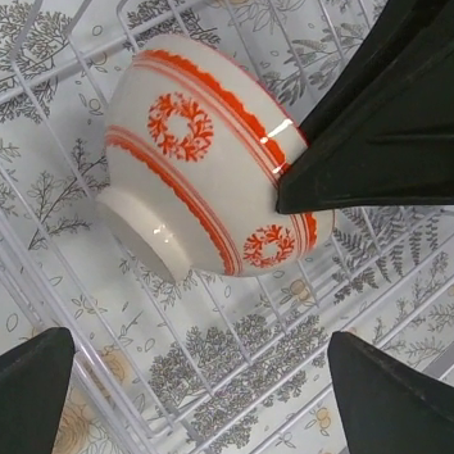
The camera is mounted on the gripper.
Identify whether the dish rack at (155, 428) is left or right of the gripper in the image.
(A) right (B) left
(B) left
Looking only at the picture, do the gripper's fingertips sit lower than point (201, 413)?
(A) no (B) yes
(A) no
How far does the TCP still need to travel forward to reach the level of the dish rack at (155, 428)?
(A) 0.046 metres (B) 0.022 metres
(A) 0.046 metres
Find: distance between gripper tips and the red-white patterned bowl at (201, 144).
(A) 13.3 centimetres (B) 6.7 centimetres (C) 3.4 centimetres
(B) 6.7 centimetres
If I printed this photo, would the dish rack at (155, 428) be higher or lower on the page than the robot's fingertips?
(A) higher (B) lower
(B) lower
